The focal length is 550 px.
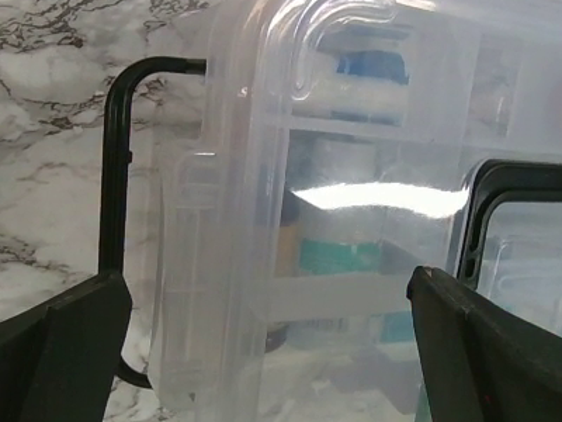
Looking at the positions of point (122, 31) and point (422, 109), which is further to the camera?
point (122, 31)

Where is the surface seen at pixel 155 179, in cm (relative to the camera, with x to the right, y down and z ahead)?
(-5.7, -1.4, 25.0)

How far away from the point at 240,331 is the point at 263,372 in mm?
15

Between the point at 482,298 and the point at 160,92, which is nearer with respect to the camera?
the point at 482,298

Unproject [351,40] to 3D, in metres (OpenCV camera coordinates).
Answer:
(0.017, -0.040, 0.128)

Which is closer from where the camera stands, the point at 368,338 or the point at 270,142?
the point at 270,142

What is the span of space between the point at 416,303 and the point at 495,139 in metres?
0.051

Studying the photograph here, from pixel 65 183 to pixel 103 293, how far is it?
120 mm

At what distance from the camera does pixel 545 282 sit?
176mm

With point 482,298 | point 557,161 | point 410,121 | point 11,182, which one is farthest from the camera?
point 11,182

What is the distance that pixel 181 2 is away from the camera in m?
0.235

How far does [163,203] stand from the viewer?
25.2 cm

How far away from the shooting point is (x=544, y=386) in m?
0.071

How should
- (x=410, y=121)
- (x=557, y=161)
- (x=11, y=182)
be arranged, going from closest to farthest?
1. (x=410, y=121)
2. (x=557, y=161)
3. (x=11, y=182)

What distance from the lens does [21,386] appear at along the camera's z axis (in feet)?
0.300

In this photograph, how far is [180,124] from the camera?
248 millimetres

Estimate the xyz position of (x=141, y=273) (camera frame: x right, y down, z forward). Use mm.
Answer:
(-65, 29, 258)

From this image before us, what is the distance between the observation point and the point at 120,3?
0.226 m

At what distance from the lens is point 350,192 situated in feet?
0.455

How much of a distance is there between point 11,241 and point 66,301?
0.448ft

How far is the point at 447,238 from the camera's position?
0.155m
